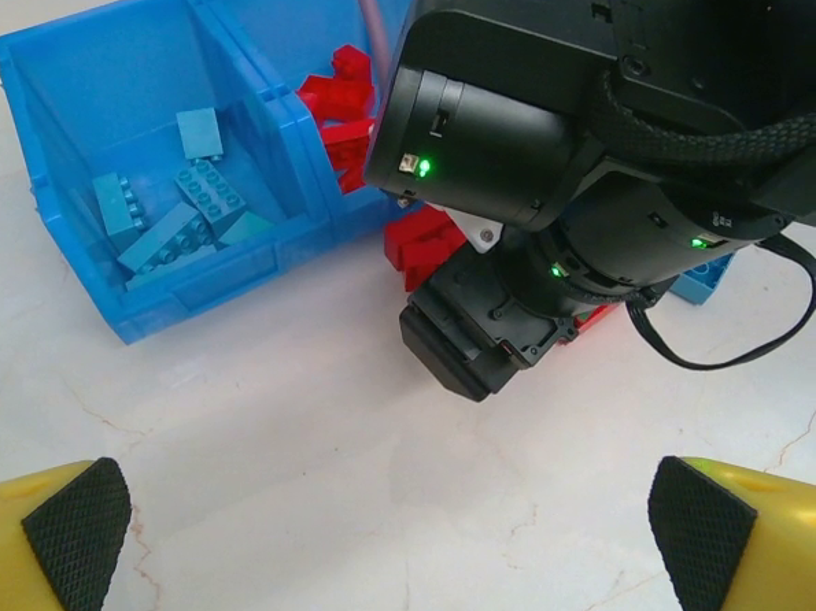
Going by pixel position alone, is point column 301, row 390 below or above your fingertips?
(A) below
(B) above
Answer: (B)
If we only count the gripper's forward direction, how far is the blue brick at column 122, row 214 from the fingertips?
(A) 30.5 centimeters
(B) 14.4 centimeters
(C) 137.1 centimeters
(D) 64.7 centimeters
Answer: (A)
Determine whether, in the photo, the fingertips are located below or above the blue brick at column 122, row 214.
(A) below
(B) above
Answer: (A)
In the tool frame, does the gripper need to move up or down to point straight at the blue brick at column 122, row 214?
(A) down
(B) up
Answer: (A)
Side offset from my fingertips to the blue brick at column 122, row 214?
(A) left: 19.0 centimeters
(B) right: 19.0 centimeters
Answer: (A)
